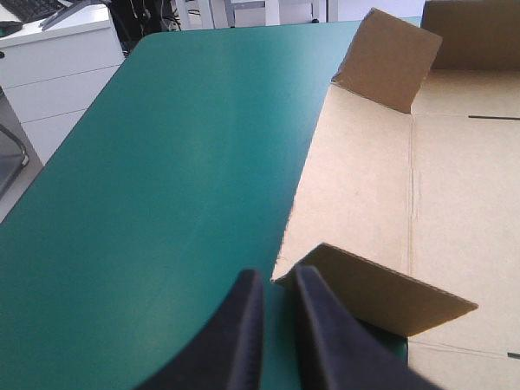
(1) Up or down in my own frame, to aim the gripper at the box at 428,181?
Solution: Down.
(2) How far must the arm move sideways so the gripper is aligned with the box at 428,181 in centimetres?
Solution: 14 centimetres right.
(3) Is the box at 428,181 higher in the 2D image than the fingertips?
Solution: Yes.
